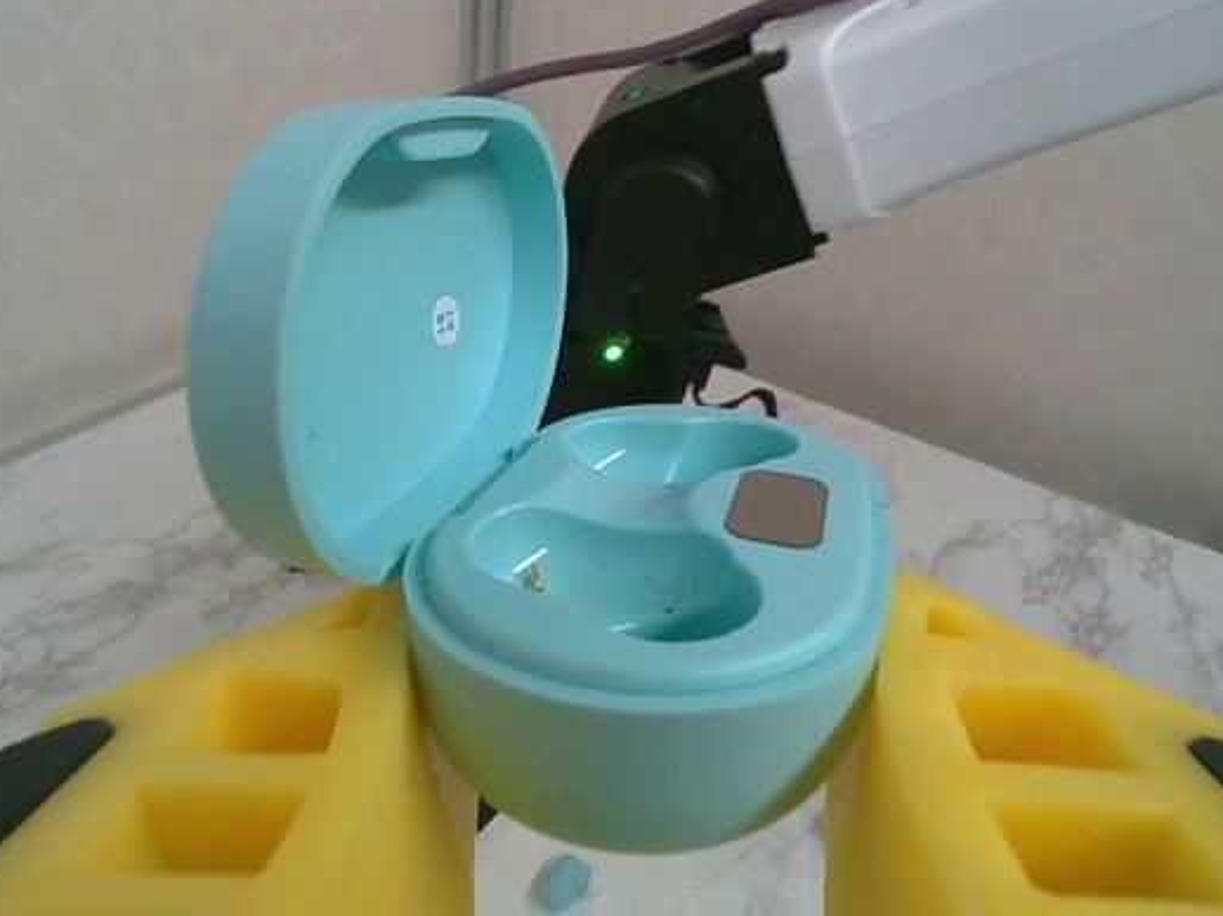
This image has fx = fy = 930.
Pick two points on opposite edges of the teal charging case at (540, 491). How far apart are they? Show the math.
Real span ≈ 6.2 cm
Opposite edges: (239, 180), (820, 781)
Span in pixels = sqrt((820 - 239)^2 + (781 - 180)^2) = 836 px
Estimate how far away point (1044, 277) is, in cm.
71.1
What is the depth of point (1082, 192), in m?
0.68
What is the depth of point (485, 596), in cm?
6.9
